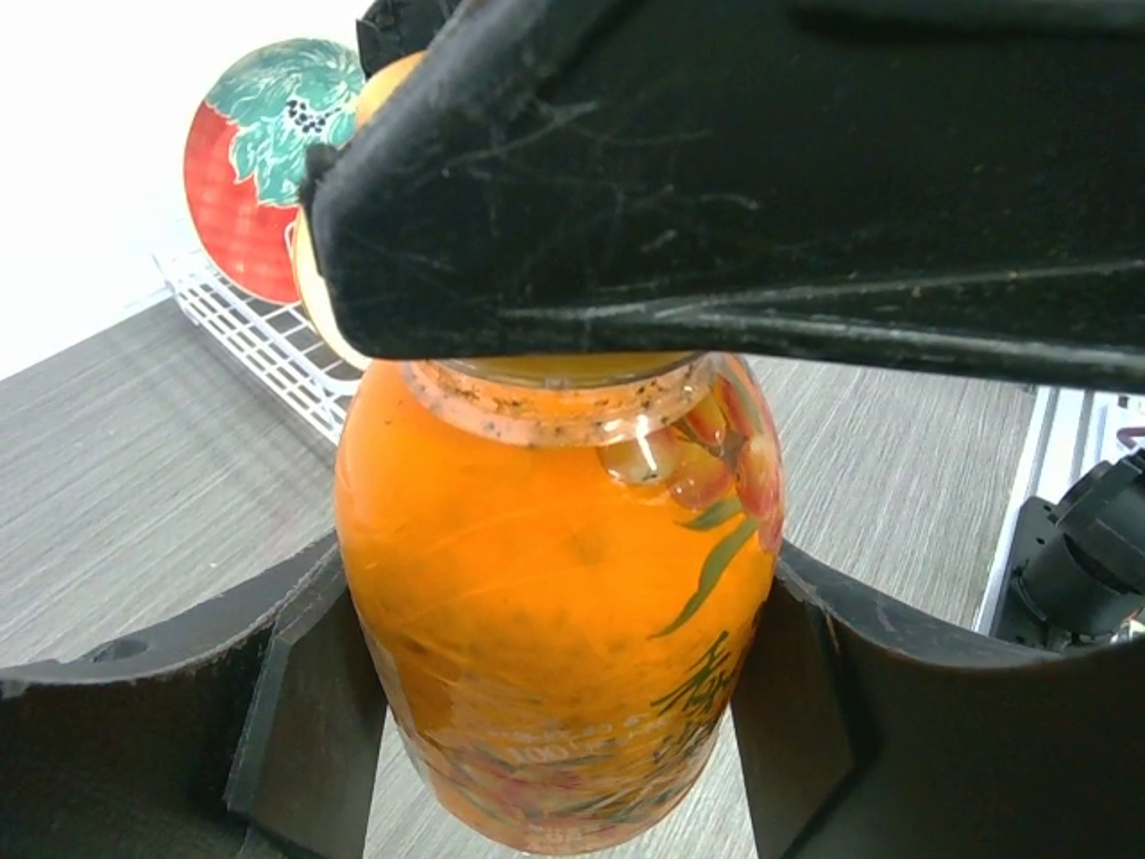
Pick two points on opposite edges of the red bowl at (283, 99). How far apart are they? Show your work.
True size ≈ 18.4 cm
Opposite edges: (224, 272), (301, 39)
Size in the image = √((301 − 224)² + (272 − 39)²) = 245 px
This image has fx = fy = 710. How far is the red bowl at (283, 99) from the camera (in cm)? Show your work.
Depth = focal length × true size / size in the image = 710 × 18.4 / 245 = 53.3 cm
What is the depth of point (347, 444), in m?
0.089
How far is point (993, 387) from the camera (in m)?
0.673
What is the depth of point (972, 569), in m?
0.514
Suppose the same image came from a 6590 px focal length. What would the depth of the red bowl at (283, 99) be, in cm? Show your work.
Depth = focal length × true size / size in the image = 6590 × 18.4 / 245 = 494.9 cm
